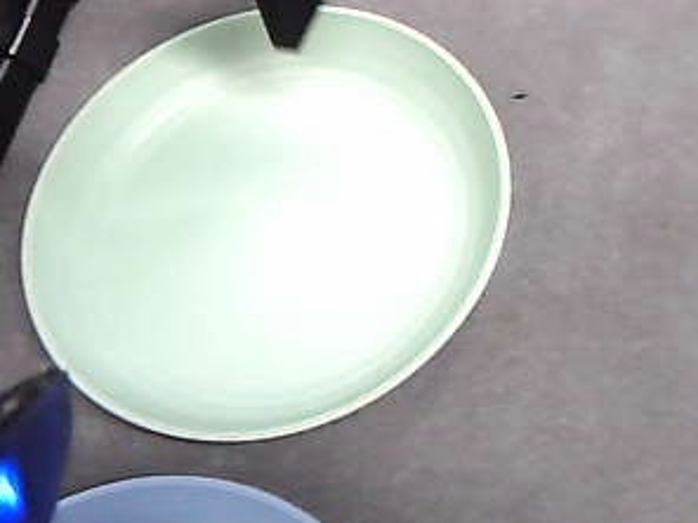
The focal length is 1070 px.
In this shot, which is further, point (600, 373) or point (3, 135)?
point (3, 135)

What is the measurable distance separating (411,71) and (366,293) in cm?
10.7

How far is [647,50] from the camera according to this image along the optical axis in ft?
1.497

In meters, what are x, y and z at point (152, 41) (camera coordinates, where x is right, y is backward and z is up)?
(-0.095, -0.523, 0.107)

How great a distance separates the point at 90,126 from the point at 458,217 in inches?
6.63

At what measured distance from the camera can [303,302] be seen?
1.432ft

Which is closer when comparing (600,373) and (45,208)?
(600,373)

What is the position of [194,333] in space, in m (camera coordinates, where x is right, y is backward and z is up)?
(-0.062, -0.440, -0.029)

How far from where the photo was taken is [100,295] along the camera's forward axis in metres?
0.453

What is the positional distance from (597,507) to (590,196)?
1.146 feet

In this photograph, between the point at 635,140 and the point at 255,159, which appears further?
the point at 255,159

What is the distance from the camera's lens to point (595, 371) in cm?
39.8

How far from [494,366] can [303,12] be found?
0.166m

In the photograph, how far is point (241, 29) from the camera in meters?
0.492

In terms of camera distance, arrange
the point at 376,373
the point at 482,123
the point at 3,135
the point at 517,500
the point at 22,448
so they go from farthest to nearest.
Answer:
the point at 3,135 > the point at 482,123 > the point at 376,373 > the point at 517,500 > the point at 22,448

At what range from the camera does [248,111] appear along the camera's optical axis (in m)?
0.486

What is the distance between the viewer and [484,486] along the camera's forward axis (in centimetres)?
38.8

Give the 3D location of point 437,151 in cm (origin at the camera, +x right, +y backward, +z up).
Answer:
(3.8, -45.5, 4.7)

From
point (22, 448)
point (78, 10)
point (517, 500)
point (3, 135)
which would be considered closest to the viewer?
point (22, 448)

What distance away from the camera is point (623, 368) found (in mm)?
396

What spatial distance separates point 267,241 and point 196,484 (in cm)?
11.9

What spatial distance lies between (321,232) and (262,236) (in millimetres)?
25

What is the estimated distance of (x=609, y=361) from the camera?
0.398 metres
